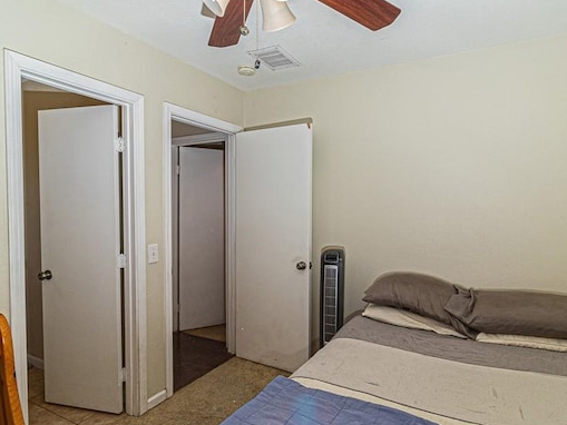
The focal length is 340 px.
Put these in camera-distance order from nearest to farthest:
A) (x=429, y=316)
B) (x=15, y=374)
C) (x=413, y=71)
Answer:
(x=15, y=374) → (x=429, y=316) → (x=413, y=71)

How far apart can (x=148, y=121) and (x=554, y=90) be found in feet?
8.82

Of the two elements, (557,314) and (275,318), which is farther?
(275,318)

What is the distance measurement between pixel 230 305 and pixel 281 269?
745 mm

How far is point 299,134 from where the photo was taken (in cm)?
278

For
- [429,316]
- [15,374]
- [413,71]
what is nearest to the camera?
[15,374]

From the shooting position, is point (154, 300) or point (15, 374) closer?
point (15, 374)

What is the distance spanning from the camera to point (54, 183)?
2.50 meters

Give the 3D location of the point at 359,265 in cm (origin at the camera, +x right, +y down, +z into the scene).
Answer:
(64, 44, 277)

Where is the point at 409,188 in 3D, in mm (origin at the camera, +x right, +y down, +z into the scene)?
(983, -187, 2548)

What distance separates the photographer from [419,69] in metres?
2.48

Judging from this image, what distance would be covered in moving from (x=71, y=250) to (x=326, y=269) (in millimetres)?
1827

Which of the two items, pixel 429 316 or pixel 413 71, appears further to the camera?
pixel 413 71

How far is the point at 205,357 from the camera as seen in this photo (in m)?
3.26

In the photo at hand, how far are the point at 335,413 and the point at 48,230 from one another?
2.35 m

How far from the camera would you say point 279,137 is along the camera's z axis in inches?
114

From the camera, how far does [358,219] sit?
2.78 metres

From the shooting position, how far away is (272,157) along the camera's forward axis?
2.94m

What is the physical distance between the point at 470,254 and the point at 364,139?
1199mm

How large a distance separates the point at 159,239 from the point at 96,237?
0.40 m

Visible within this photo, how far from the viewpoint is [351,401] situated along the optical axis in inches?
50.9

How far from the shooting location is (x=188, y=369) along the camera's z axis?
3.02 metres

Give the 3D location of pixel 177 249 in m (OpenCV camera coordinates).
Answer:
(-1.18, 0.42, 3.91)
